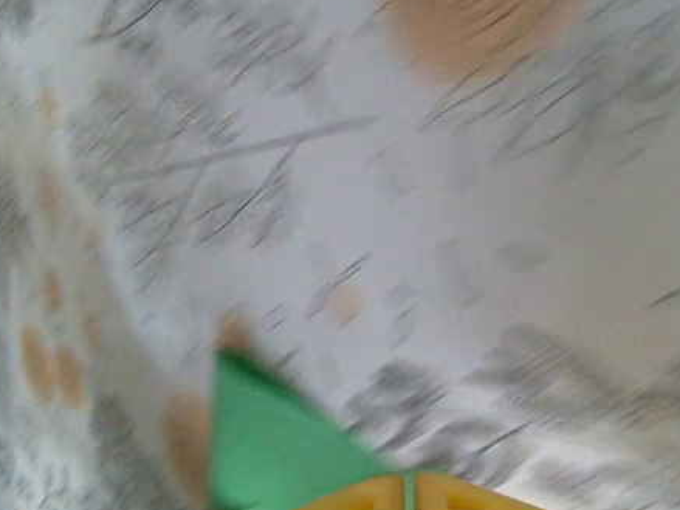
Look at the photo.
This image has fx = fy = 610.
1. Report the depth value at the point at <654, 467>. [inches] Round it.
4 inches from the camera.
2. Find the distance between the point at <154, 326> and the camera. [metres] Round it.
Somewhere near 0.21 metres.
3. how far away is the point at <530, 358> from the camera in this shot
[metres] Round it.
The point at <530, 358> sits about 0.10 metres away.
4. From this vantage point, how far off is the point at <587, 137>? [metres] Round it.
0.09 metres from the camera.
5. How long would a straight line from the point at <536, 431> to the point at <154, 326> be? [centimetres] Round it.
approx 14 centimetres
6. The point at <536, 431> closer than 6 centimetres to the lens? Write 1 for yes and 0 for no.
0
